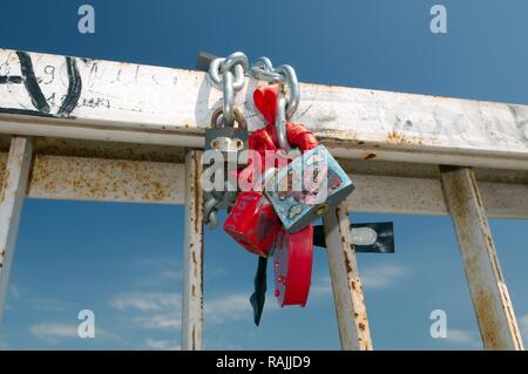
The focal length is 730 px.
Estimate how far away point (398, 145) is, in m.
0.674
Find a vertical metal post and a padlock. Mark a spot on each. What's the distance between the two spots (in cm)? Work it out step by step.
Vertical metal post: pixel (194, 256), depth ≈ 59.0 cm
Padlock: pixel (308, 188), depth ≈ 54.1 cm
Offset in the image plane ≈ 10.5 cm
Depth offset = 59.0 − 54.1 = 4.9 cm
Straight-line distance = √(offset in the image plane² + depth offset²) = √(10.5² + 4.9²) = 11.6 cm
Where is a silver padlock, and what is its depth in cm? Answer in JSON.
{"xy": [228, 137], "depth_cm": 58.7}
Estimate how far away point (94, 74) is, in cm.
61.8
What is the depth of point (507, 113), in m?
0.736
